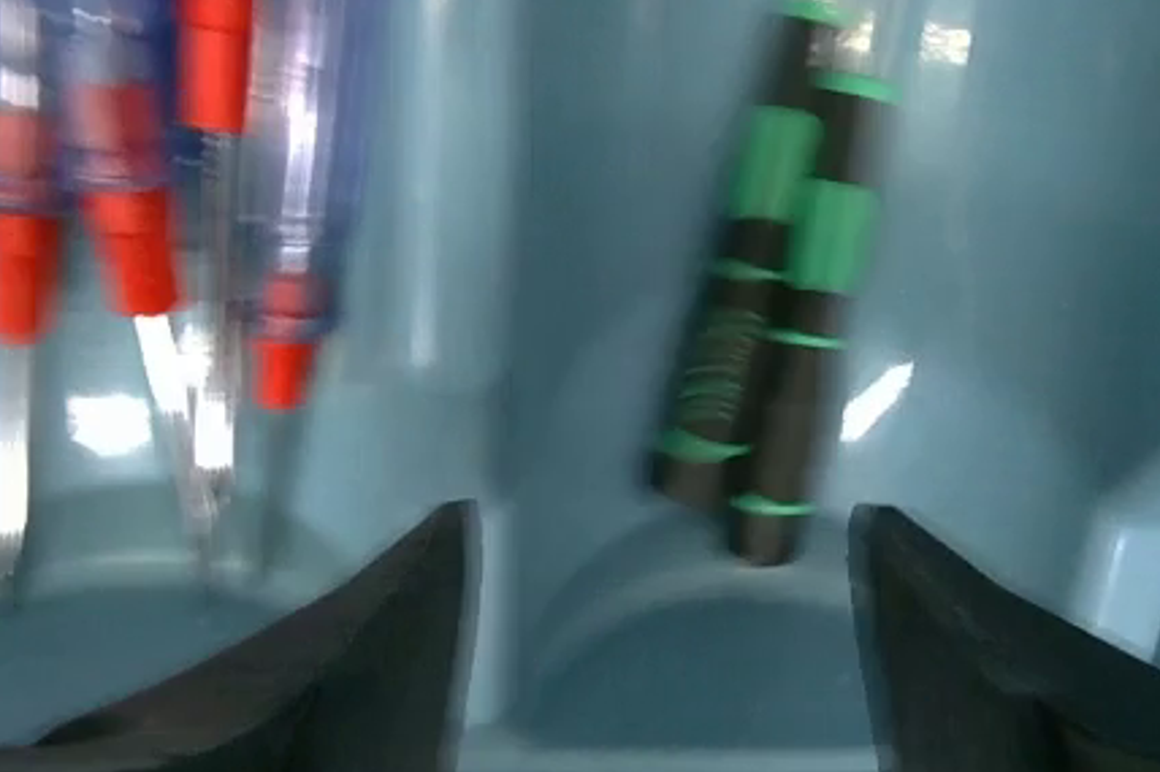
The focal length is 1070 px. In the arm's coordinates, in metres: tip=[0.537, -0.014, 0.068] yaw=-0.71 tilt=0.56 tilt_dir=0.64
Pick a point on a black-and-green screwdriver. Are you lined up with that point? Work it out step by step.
Black-and-green screwdriver: at (836, 218)
Going straight down, the gripper lands at: (621, 383)
Error right in the picture ≈ 0.041 m
Error up in the picture ≈ 0.032 m
Picture right, in the arm's axes = (cos(yaw), sin(yaw)) = (cos(-0.71), sin(-0.71)) = (0.758, -0.652)
Picture up, in the arm's axes = (-sin(yaw), cos(yaw)) = (0.652, 0.758)
Move = error right * picture right + error up * picture up = 0.041 * (0.758, -0.652) + 0.032 * (0.652, 0.758) = (0.052, -0.002) m
Goal = tip + move = (0.537, -0.014) + (0.052, -0.002) = (0.589, -0.016) m
Distance to move = sqrt(0.052^2 + (-0.002)^2) = 0.052 m
Lined up (within 0.02 m)? 0.052 >= 0.02, so no
